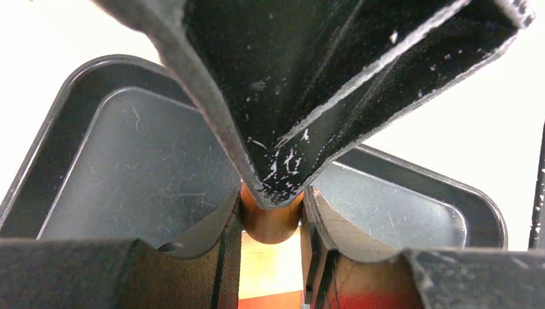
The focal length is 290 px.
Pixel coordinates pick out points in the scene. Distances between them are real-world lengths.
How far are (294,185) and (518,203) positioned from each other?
272 mm

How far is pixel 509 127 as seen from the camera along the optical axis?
262 mm

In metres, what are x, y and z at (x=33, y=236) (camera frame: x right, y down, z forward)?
(-0.159, 0.054, 0.189)

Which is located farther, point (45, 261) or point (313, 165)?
point (313, 165)

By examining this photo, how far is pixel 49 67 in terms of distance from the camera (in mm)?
207

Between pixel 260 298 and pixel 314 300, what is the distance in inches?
3.16

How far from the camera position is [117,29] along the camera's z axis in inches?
8.59

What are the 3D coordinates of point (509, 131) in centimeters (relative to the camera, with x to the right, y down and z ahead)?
(22.2, -2.1, 26.1)

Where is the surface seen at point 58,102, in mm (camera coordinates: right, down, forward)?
(-137, -34, 183)

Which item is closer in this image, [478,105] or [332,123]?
[332,123]

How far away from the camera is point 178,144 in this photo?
21.4cm

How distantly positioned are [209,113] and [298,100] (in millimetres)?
21

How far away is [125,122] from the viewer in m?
0.210

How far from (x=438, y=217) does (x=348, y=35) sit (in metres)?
0.236

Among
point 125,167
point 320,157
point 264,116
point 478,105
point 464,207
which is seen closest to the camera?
point 264,116

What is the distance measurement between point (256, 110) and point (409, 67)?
0.122 feet

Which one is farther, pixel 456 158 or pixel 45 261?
pixel 456 158

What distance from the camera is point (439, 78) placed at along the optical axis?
61mm

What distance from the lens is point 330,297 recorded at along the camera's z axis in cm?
7.0

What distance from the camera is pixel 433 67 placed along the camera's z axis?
6.2 centimetres

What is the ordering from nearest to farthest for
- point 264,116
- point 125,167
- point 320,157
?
point 264,116 < point 320,157 < point 125,167

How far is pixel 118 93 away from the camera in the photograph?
0.212 metres

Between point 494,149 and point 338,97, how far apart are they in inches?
10.87
